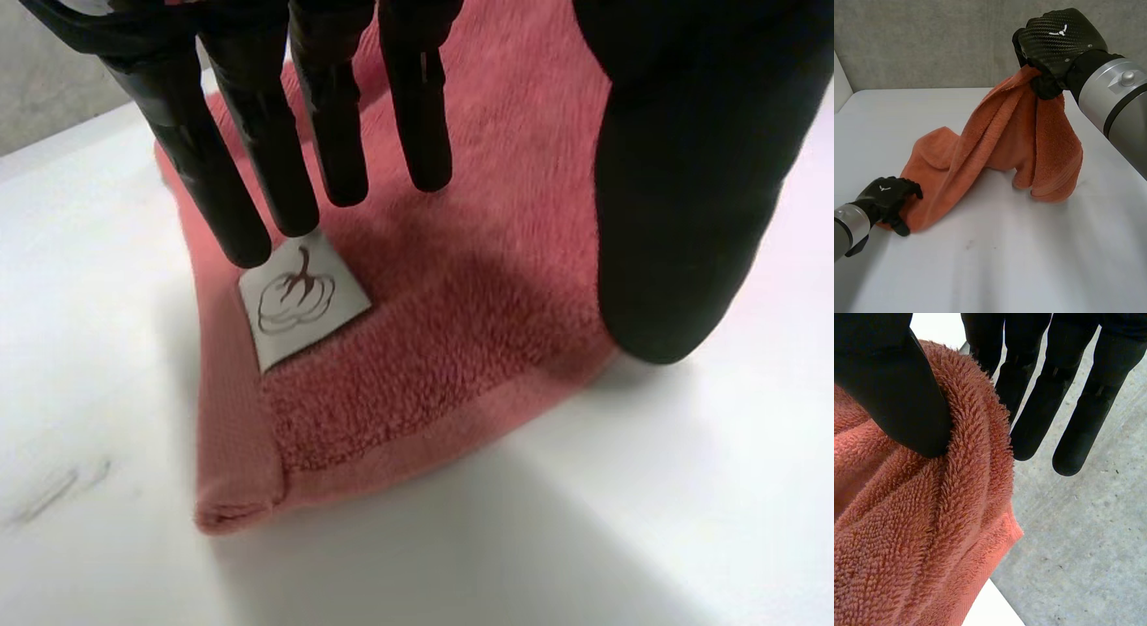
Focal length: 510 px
Where along the depth axis is the surface at <103, 94>, counting from the camera? Reply in plain English.
=> The depth is 0.561 m.
the surface at <74, 69> further than 1 m from cam
=> No
The surface at <109, 103> — depth? Reply in plain English.
=> It's about 0.567 m away.
What distance is there between the surface at <103, 94> and the surface at <74, 69>? Reply in plain English.
=> It's about 0.033 m.
